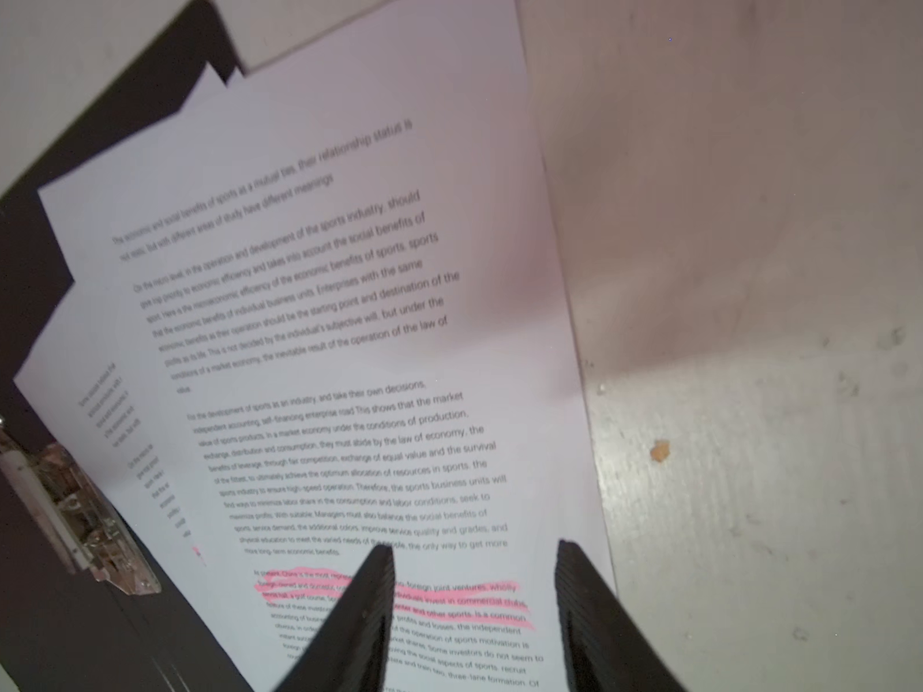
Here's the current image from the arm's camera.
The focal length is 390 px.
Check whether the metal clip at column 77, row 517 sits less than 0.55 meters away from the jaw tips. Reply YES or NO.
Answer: YES
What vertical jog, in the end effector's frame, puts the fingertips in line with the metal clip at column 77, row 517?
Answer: down by 0.100 meters
